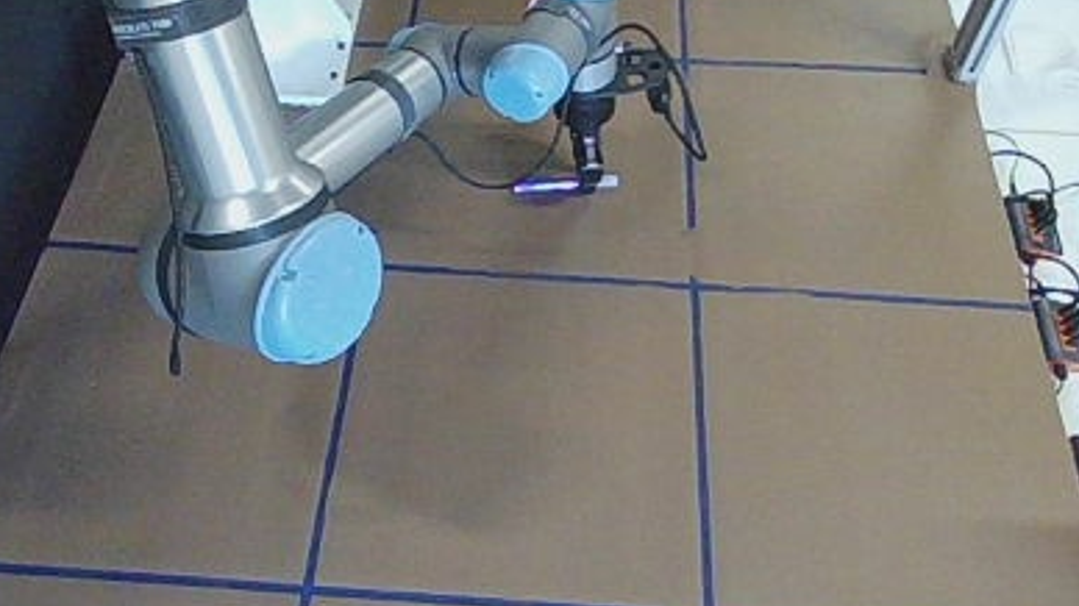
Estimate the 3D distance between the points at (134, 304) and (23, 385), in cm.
15.1
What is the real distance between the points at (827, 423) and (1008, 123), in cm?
70.4
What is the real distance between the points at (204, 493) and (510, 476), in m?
0.32
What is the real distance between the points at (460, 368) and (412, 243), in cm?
19.2
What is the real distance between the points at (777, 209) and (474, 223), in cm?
38.6
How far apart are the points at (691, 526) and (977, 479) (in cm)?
31.4
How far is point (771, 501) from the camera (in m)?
1.08
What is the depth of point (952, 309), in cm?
121.9
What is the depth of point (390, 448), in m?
1.11
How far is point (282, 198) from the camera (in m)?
0.73
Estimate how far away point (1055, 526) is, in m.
1.06
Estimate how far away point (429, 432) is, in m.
1.12
